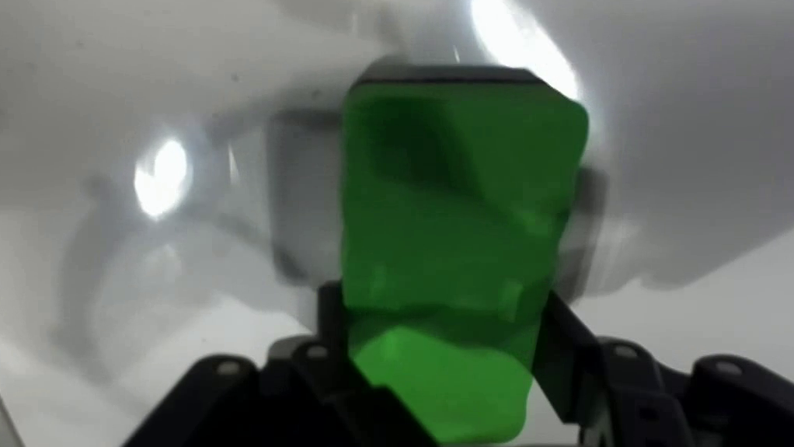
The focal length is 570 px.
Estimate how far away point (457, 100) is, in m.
0.127
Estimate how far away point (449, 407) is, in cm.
16.0
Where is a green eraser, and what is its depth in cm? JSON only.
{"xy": [464, 144], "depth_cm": 13.0}
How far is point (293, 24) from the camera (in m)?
0.139
